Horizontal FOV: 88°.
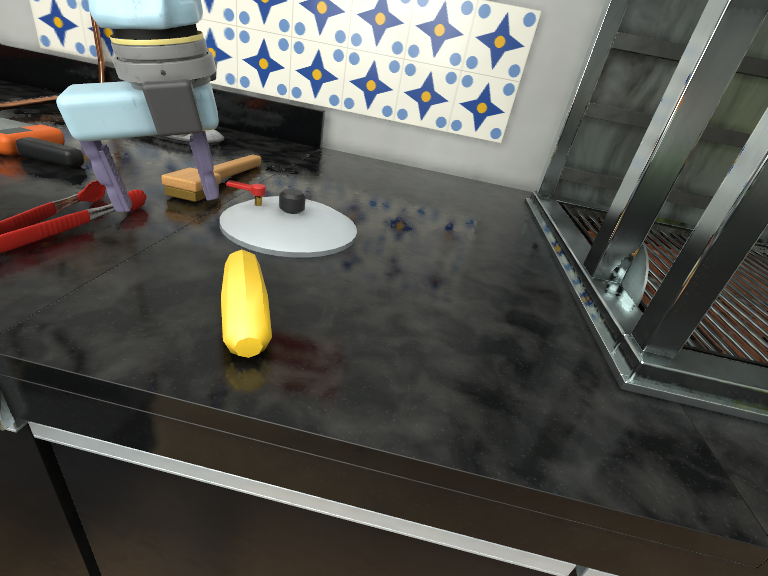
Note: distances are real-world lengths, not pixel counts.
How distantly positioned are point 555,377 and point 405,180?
0.698 m

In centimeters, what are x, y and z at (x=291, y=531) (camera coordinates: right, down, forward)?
(-10.0, 26.3, 42.8)

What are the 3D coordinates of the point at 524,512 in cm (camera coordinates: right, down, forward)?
(11.1, 17.8, 31.4)

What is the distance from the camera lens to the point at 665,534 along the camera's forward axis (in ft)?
0.985

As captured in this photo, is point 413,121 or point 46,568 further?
point 413,121

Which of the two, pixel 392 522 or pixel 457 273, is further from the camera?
pixel 457 273

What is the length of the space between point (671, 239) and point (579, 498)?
31.67 inches

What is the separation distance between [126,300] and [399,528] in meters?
0.354

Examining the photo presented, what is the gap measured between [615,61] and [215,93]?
1005 mm

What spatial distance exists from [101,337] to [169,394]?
101 millimetres

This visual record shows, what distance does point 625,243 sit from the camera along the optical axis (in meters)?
0.541

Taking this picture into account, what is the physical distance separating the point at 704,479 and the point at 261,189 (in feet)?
2.028

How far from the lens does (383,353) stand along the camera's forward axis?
40.6cm

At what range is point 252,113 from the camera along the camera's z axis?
1127 millimetres

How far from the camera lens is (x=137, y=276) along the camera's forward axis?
449 millimetres

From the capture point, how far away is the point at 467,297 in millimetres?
537

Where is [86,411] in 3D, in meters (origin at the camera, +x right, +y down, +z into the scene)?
(-0.256, 0.106, 0.342)

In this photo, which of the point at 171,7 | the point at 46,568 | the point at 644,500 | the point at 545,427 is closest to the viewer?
the point at 171,7

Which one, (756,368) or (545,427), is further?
(756,368)

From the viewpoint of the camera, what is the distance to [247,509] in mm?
421

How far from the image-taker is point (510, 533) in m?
0.329

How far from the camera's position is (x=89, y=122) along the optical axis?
0.293 metres

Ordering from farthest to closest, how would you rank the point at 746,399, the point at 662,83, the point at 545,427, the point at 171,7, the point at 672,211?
the point at 672,211, the point at 662,83, the point at 746,399, the point at 545,427, the point at 171,7
